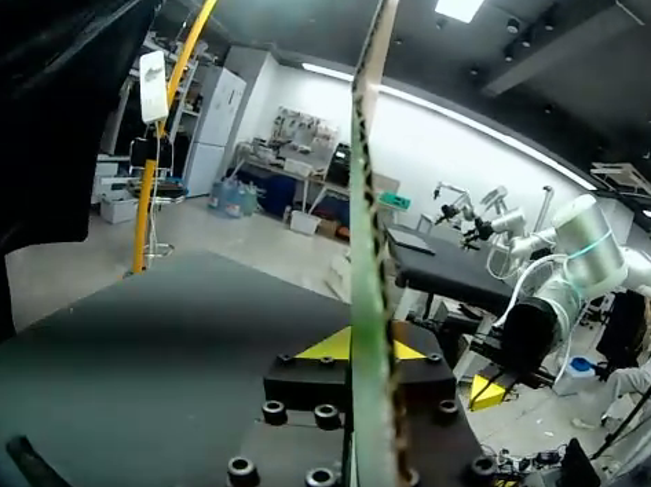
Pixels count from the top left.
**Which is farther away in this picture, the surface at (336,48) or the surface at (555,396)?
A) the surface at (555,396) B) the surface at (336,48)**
B

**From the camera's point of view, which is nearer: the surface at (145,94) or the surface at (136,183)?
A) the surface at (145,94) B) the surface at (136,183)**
A

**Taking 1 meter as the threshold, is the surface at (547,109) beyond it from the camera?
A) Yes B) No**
A

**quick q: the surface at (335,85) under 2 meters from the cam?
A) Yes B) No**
B

